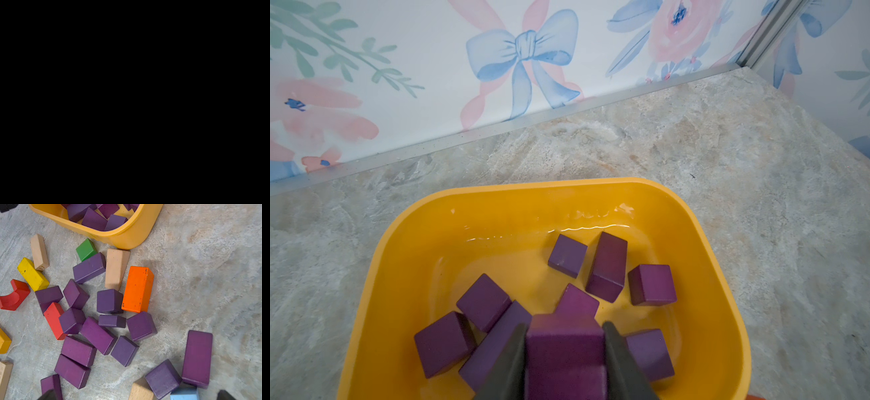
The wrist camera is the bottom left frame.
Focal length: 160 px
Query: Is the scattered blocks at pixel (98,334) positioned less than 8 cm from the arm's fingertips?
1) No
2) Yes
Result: 1
